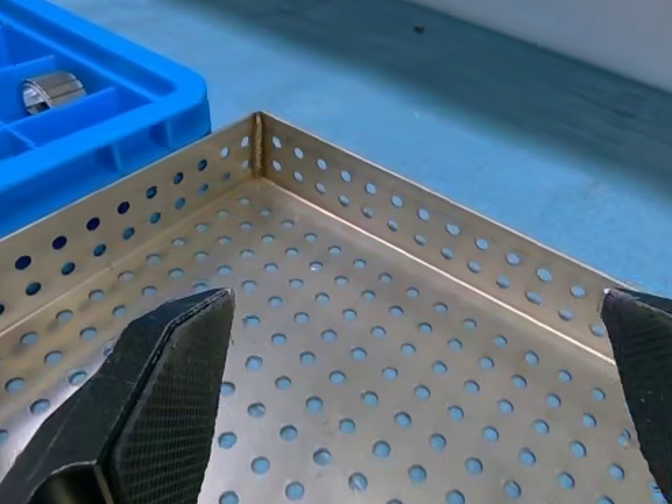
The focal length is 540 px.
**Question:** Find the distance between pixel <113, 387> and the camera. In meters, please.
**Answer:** 0.066 m

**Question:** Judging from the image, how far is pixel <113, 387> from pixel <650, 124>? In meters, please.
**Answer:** 0.415 m

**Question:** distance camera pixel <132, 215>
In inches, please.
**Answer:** 9.2 in

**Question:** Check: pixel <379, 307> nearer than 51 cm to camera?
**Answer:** yes

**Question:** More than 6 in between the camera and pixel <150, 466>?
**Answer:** no

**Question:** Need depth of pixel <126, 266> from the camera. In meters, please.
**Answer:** 0.238 m

